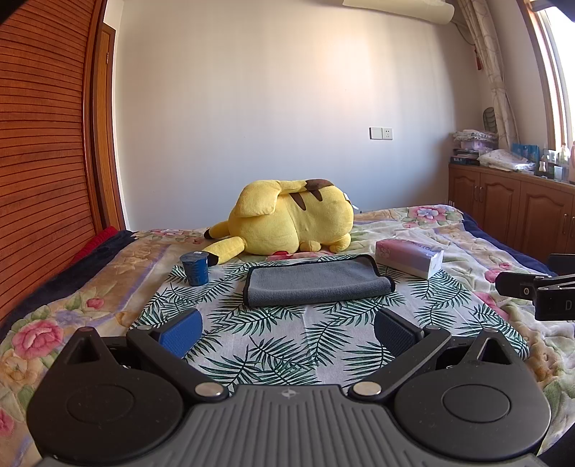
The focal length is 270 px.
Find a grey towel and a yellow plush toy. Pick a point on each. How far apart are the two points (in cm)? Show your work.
Grey towel: pixel (340, 279), depth ≈ 55.7 cm
Yellow plush toy: pixel (274, 216), depth ≈ 76.3 cm
Offset across the image ≈ 21.9 cm
Depth offset = 76.3 - 55.7 = 20.6 cm
Total distance = √(offset across the image² + depth offset²) = √(21.9² + 20.6²) = 30.1 cm
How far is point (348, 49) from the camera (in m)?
1.451
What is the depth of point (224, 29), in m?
1.358
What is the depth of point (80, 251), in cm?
67.9
